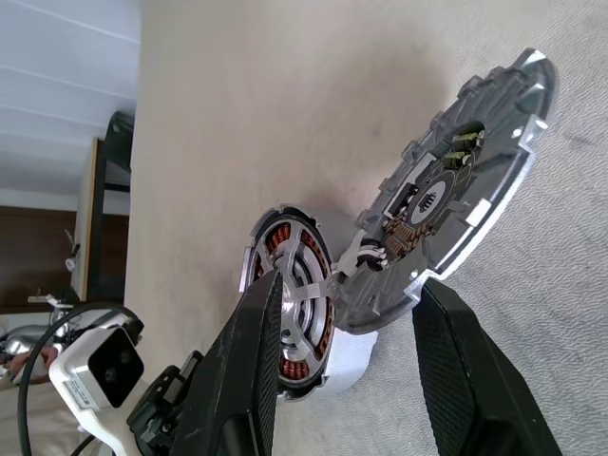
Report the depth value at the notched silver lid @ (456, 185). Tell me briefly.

Around 93 millimetres.

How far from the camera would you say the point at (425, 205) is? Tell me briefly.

105 millimetres.

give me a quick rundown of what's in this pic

Two black gripper jaws are at an opened motor-like device with copper windings and a silver notched cover with electronics inside, on a pale surface, with a white camera-like device and part of a room at left.

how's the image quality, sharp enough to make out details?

Yes, it's reasonably sharp and evenly lit, with only soft shadows on the pale surface.

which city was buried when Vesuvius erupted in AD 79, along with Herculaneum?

Pompeii was buried in that eruption.

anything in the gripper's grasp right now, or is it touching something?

It looks to be at the motor-like assembly, with the jaws either side of the silver parts, though firm contact isn't clear.

